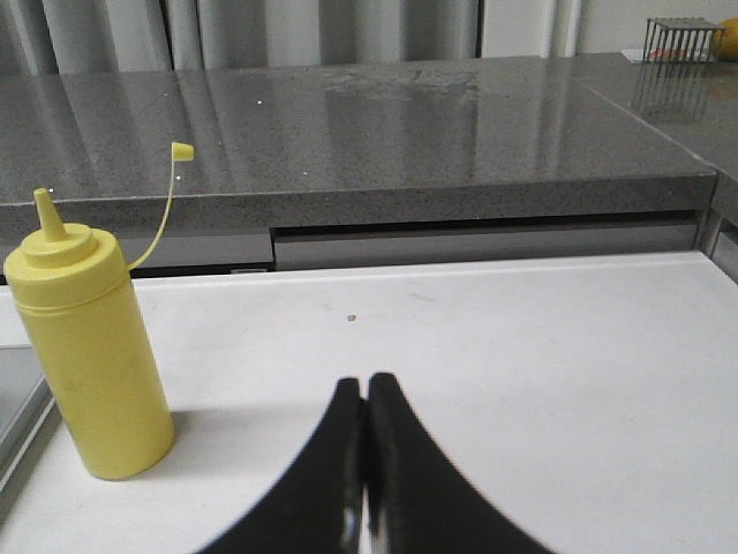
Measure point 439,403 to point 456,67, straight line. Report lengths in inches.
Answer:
about 30.5 in
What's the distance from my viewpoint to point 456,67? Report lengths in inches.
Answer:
about 41.3 in
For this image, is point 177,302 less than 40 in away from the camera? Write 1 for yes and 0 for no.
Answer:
1
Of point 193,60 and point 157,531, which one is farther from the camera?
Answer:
point 193,60
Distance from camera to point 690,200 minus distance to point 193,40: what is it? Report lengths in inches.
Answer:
about -19.1 in
